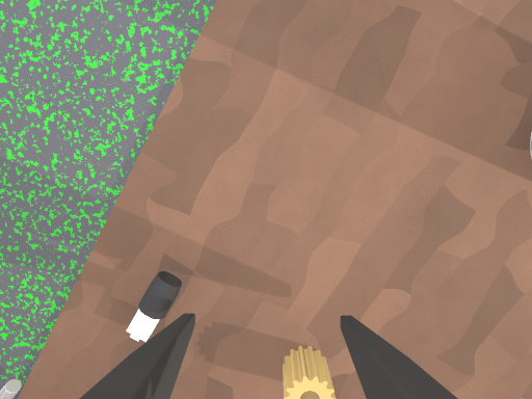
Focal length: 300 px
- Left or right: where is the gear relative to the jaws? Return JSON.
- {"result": "right"}
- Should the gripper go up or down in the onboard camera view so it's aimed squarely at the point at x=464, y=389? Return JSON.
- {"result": "down"}
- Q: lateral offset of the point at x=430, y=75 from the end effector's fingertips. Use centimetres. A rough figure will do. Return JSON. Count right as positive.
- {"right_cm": 8}
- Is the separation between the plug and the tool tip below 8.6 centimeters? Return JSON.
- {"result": true}
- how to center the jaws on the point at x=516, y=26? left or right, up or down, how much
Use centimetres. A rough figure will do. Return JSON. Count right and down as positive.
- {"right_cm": 11, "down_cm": -14}
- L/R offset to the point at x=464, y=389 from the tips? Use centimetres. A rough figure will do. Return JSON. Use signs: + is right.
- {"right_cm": 11}
